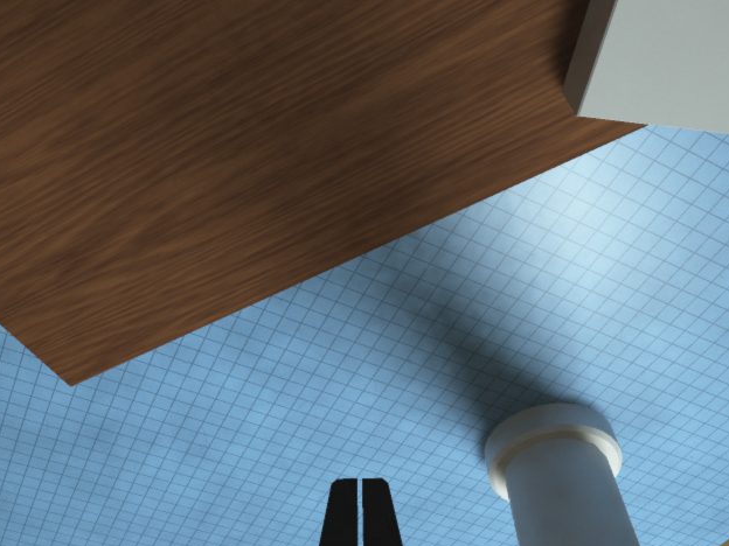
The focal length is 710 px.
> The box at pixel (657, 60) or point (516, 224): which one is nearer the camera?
The box at pixel (657, 60).
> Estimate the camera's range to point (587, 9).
31.6 centimetres.
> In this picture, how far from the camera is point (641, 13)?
28.9 centimetres.
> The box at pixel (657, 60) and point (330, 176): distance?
16.0 centimetres.
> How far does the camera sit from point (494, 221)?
38.3 centimetres.
